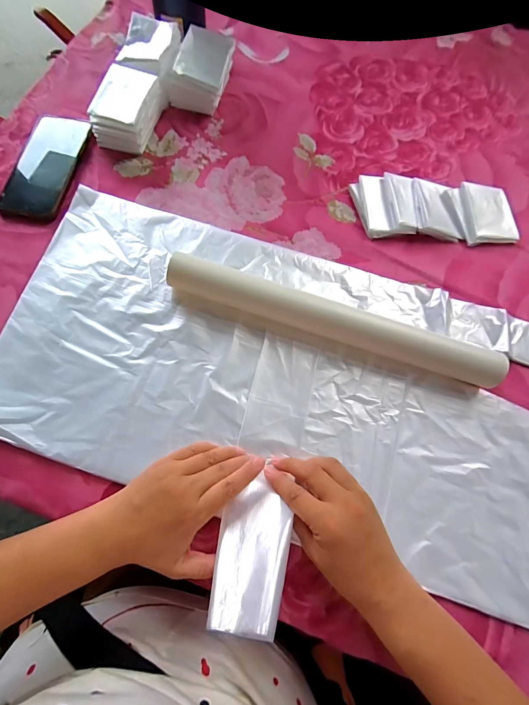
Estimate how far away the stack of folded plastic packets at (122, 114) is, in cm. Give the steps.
Opposite edges: (145, 72), (106, 148)
True size ≈ 11.3 cm
Apparent size = √((145 - 106)² + (148 - 72)²) = 85 px
Focal length ≈ 320 px
Distance = focal length × true size / apparent size = 320 × 11.3 / 85 = 42.5 cm
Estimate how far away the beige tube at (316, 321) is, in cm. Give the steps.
Opposite edges: (166, 270), (506, 377)
True size ≈ 38.3 cm
Apparent size = √((506 - 166)² + (377 - 270)²) = 356 px
Distance = focal length × true size / apparent size = 320 × 38.3 / 356 = 34.4 cm
